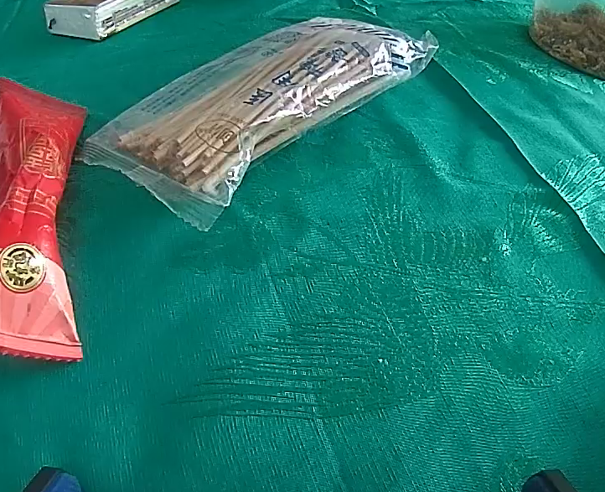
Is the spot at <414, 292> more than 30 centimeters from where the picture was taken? no
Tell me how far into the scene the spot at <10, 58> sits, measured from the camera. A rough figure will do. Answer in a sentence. The depth of the spot at <10, 58> is 28 centimeters.
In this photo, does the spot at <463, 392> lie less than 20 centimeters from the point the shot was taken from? yes
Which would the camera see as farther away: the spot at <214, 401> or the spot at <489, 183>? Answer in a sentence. Of the spot at <214, 401> and the spot at <489, 183>, the more distant from the viewpoint is the spot at <489, 183>.
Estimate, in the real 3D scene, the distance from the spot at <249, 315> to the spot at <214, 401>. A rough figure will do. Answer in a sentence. Measured in 3D, the distance from the spot at <249, 315> to the spot at <214, 401> is 3 centimeters.
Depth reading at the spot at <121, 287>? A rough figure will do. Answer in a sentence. The spot at <121, 287> sits 15 centimeters from the camera.
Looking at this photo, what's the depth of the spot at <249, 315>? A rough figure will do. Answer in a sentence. The depth of the spot at <249, 315> is 14 centimeters.
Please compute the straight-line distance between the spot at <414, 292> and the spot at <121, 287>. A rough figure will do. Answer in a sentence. The distance of the spot at <414, 292> from the spot at <121, 287> is about 9 centimeters.
